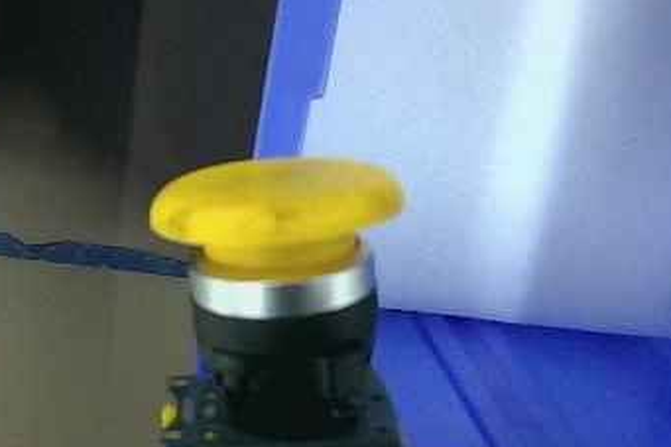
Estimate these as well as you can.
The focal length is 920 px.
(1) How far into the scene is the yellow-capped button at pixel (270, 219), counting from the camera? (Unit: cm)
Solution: 14 centimeters
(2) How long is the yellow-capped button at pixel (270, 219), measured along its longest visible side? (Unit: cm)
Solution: 4 centimeters
